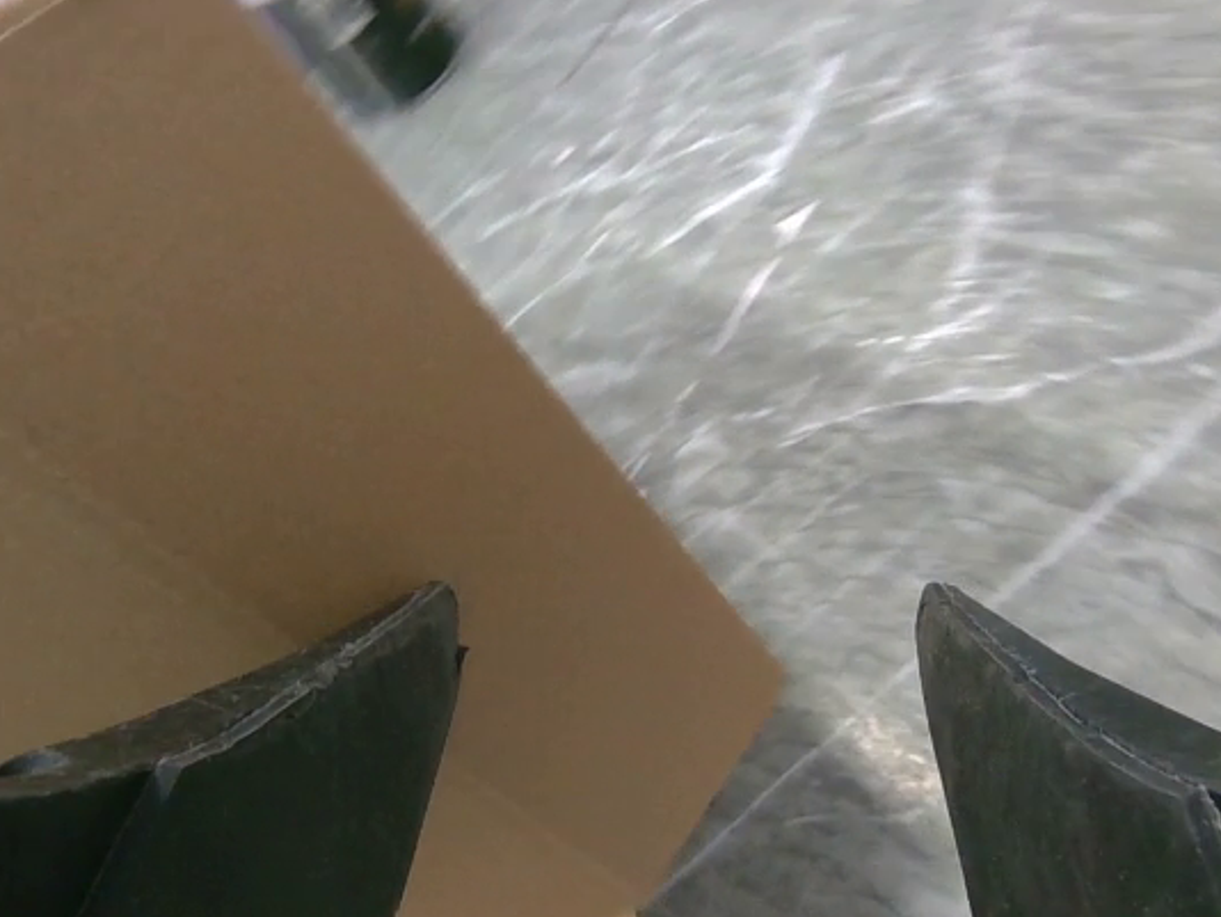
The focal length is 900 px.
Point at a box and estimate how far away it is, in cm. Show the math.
Location: (254, 419)
Endpoints: (60, 737), (525, 359)
Size in the image = sqrt((525 - 60)**2 + (737 - 359)**2) = 599 px
Real size ~ 8.9 cm
Distance = focal length * real size / size in the image = 900 * 8.9 / 599 = 13.4 cm
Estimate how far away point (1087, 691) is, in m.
0.096
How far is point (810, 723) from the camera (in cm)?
32.1
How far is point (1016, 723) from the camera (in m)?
0.101
